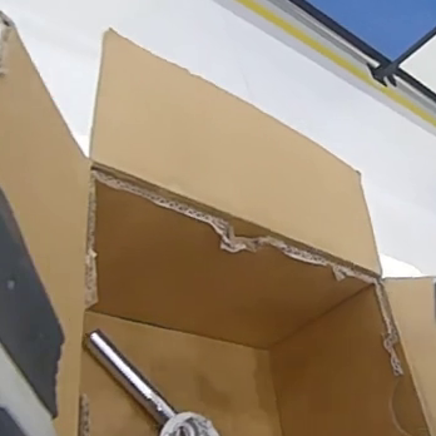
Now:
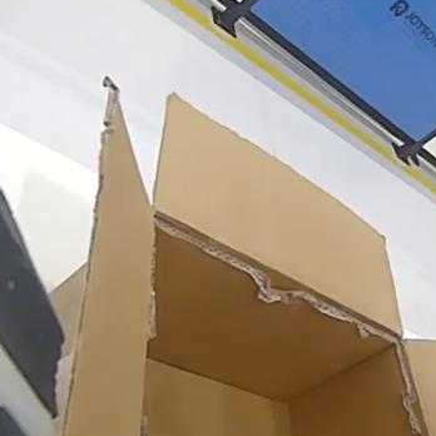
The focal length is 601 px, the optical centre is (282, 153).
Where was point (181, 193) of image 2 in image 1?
[123, 141]
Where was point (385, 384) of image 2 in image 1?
[364, 325]
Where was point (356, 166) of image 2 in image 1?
[330, 90]
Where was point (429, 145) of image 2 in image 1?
[405, 64]
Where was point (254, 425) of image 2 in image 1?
[226, 369]
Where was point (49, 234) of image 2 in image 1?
out of view
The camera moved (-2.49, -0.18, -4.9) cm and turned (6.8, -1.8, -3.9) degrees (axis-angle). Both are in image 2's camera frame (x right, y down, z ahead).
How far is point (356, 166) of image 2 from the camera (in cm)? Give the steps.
Same point in image 1: (330, 90)
Lens distortion: small
With the camera's turn undone = (330, 90) rotated by (-6.8, 1.8, 3.9) degrees = (351, 165)
Disparity in x = 351 - 356 = -5 px, too small to triangulate
Estimated depth ≈ 304.0 cm
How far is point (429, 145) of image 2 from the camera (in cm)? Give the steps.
Same point in image 1: (405, 64)
Lens distortion: small
With the camera's turn undone = (405, 64) rotated by (-6.8, 1.8, 3.9) degrees = (427, 145)
Disparity in x = 427 - 429 = -2 px, too small to triangulate
Estimated depth ≈ 363.2 cm
